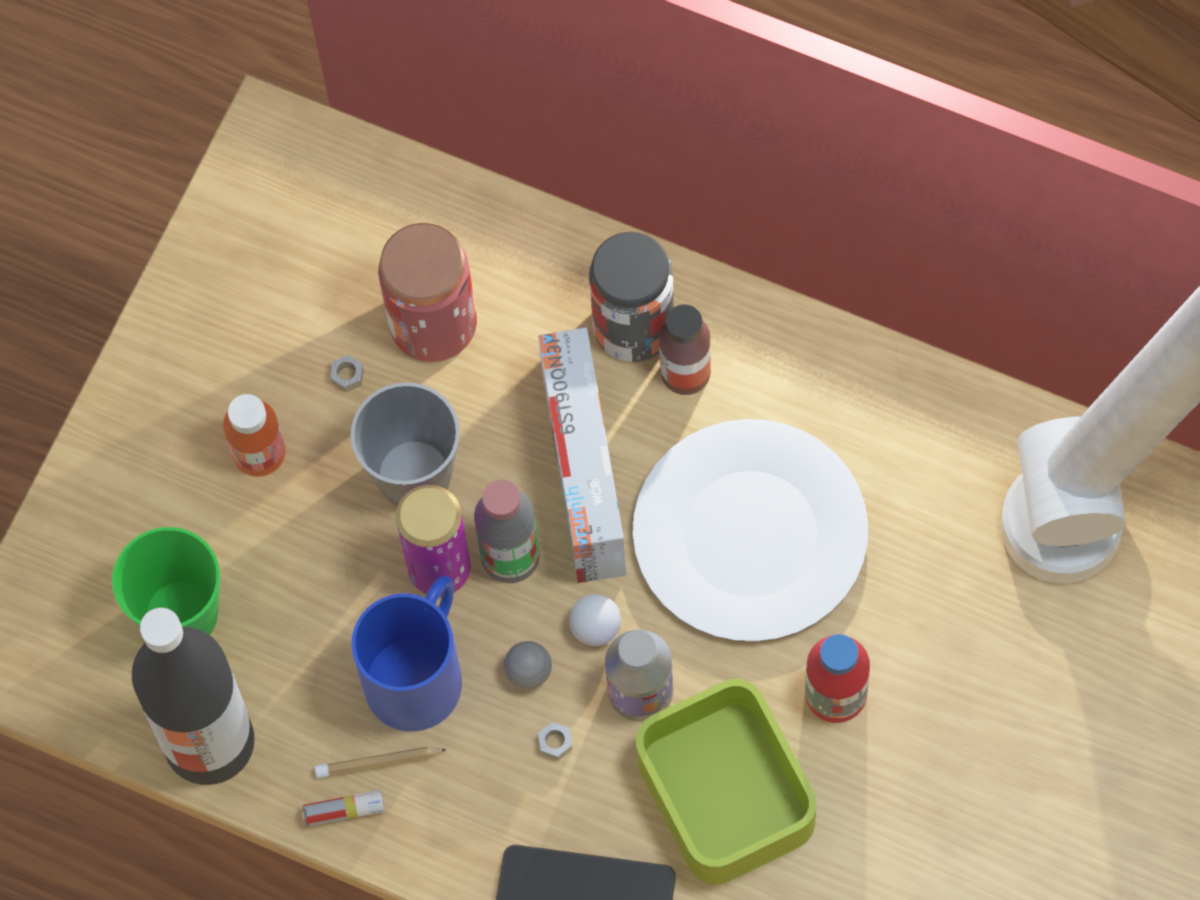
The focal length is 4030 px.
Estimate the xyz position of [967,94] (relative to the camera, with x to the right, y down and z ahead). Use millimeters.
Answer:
(301, -291, 3304)

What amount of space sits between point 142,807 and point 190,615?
0.926 meters

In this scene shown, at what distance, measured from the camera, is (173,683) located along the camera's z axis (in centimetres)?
310.7

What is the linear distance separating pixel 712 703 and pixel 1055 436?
0.354 m

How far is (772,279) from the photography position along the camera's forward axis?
378.9 cm

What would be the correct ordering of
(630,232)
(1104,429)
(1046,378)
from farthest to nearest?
(1046,378) > (630,232) > (1104,429)

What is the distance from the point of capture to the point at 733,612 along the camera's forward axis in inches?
131.43

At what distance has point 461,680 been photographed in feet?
10.920

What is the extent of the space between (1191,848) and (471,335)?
2.433ft

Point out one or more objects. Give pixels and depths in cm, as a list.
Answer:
- nut (553, 731): 330.9 cm
- box (582, 455): 330.2 cm

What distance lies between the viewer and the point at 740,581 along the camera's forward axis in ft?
11.007

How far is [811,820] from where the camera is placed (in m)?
3.230

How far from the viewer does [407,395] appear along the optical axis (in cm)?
333.9

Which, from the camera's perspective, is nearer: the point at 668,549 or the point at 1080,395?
the point at 668,549

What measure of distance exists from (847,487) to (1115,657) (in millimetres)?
263

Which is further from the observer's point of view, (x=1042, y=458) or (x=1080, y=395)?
(x=1080, y=395)

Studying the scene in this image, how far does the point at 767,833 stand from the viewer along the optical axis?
3279 millimetres

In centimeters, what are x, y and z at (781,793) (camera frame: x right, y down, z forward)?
(14.8, 28.0, 329.0)
